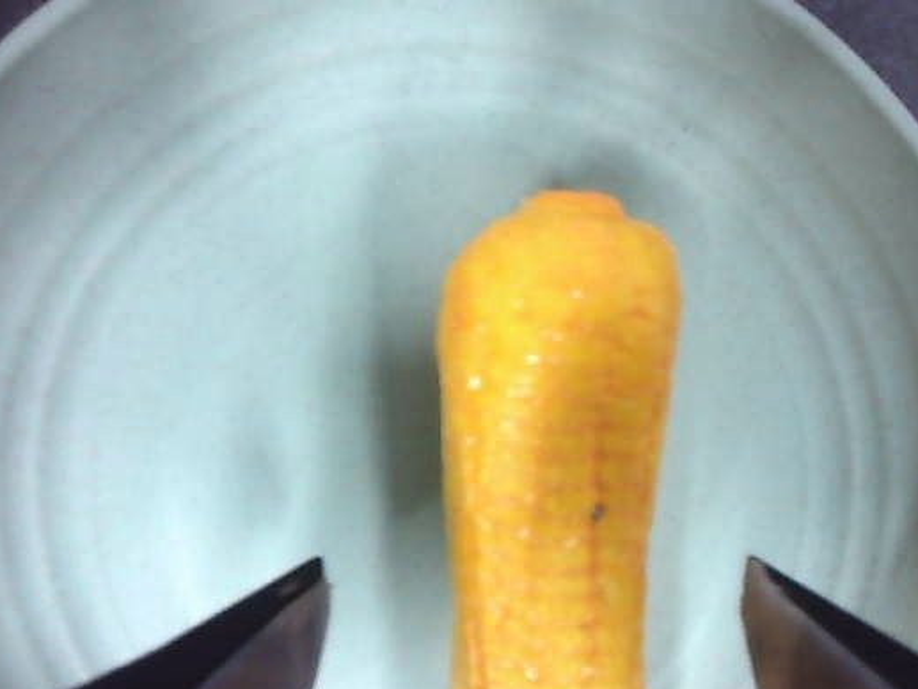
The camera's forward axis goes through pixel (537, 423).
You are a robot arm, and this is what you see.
**Question:** Tell me the x, y, z offset in cm from the gripper's fingertips to the yellow-orange corn, along camera axes x forward, y left, z up.
**Answer:** (-1.1, -0.3, 4.1)

